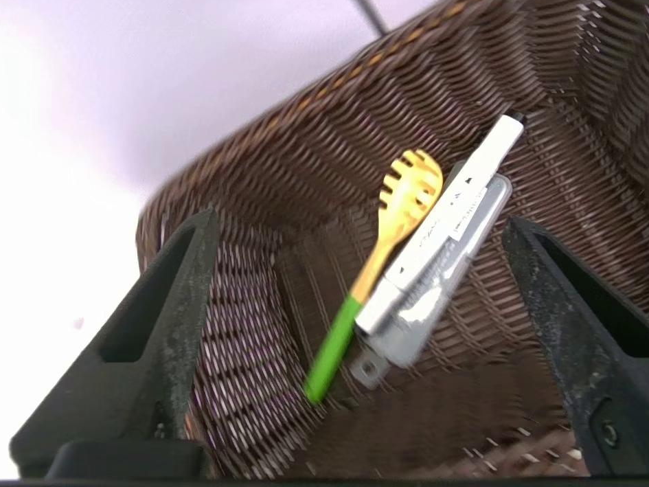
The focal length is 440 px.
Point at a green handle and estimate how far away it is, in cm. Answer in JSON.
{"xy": [334, 347], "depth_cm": 28.0}
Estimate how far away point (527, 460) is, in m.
0.165
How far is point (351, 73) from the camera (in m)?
0.218
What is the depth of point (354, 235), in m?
0.309
